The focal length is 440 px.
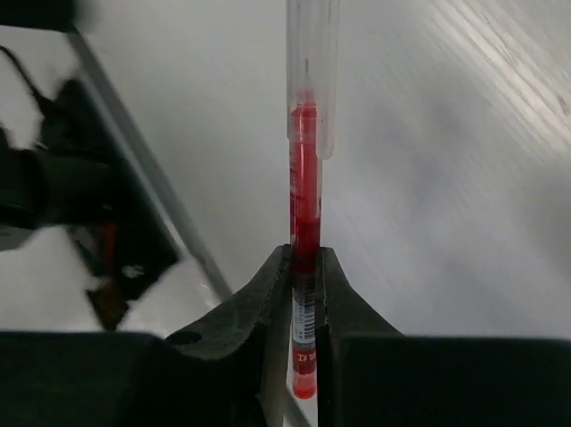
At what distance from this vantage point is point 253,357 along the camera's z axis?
2.74 inches

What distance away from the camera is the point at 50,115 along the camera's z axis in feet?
1.285

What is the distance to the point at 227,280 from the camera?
1.032 ft

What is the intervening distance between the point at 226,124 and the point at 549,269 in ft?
0.695

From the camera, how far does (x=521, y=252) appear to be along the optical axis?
20.7 centimetres

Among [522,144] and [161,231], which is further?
[161,231]

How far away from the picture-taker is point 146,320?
0.361 meters

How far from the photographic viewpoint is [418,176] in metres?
0.232

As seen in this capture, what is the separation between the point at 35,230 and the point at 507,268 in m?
0.311

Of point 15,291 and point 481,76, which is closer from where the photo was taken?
point 481,76

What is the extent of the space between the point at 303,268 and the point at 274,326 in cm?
4.6

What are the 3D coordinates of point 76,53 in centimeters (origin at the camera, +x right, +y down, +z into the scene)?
(-17.6, -13.6, 38.0)

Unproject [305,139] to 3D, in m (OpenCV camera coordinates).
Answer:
(0.006, -0.022, 0.130)

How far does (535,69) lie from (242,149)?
0.587 ft

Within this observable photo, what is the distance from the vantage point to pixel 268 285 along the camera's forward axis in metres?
0.106

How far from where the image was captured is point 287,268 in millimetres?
123

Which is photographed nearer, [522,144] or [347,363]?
[347,363]

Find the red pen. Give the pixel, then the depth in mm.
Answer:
(307, 206), 133 mm
